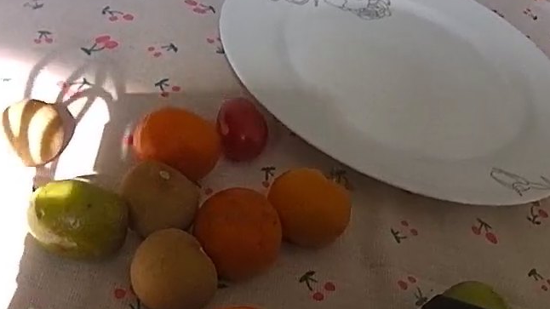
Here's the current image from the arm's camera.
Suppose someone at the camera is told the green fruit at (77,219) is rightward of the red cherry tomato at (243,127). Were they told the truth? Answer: no
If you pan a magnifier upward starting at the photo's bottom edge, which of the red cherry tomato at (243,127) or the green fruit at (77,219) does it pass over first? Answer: the green fruit
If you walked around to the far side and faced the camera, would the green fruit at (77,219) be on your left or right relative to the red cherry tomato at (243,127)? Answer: right
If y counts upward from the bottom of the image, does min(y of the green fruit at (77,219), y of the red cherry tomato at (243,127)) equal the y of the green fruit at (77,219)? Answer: yes
